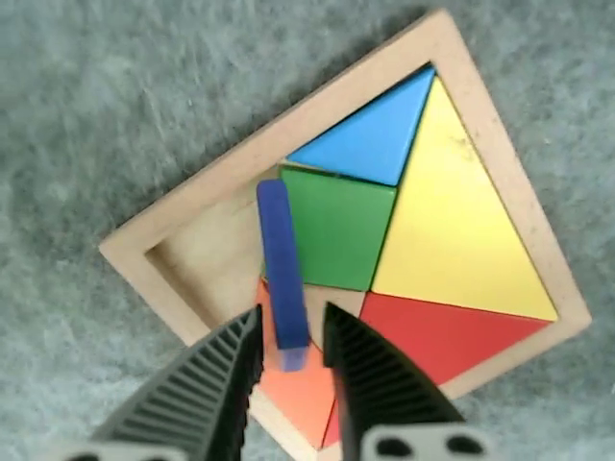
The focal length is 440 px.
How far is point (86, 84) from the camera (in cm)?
12.8
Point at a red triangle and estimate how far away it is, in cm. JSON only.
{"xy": [432, 336], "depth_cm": 16.9}
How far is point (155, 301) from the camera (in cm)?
15.1
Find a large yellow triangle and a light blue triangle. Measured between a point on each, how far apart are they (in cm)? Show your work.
Large yellow triangle: at (452, 221), depth ≈ 14.8 cm
Light blue triangle: at (370, 139), depth ≈ 13.3 cm
Offset in the image plane ≈ 3.9 cm
Depth offset = 14.8 − 13.3 = 1.5 cm
Straight-line distance = √(offset in the image plane² + depth offset²) = √(3.9² + 1.5²) = 4.2 cm
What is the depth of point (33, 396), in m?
0.18
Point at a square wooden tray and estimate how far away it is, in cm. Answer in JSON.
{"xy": [145, 254], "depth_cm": 14.5}
